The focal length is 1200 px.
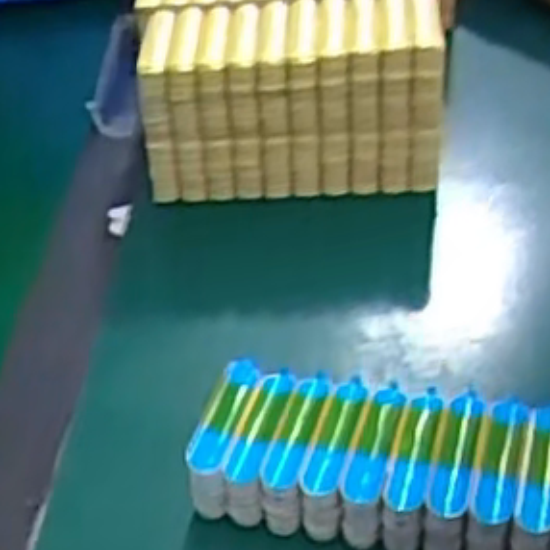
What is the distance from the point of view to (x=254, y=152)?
2.207 ft

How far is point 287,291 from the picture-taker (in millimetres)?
622

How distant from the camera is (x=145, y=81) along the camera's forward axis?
641mm

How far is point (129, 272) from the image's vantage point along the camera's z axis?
2.090ft

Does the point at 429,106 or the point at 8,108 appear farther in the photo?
the point at 8,108

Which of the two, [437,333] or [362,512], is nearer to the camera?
[362,512]

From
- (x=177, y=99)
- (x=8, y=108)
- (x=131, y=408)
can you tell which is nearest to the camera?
(x=131, y=408)

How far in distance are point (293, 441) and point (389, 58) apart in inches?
9.42

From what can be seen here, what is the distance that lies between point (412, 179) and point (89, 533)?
29.3 cm

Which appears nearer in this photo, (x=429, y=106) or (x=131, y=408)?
(x=131, y=408)

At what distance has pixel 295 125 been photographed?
65.8 centimetres

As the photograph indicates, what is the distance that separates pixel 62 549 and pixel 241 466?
8.2cm

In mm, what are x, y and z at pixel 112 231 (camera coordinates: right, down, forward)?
(-91, -24, 672)

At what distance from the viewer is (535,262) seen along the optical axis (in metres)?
0.62

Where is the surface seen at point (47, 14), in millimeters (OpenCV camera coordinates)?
(-184, -209, 977)

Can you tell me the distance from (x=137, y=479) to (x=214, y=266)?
0.565ft

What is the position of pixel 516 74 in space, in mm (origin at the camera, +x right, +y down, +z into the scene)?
(153, -127, 815)

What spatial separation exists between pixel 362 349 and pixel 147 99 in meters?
0.18

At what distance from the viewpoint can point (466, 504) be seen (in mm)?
443

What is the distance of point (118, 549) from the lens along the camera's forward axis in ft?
1.56

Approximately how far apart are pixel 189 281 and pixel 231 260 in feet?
0.10

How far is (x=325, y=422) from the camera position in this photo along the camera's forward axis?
1.587ft

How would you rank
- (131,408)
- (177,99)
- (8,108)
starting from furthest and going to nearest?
1. (8,108)
2. (177,99)
3. (131,408)
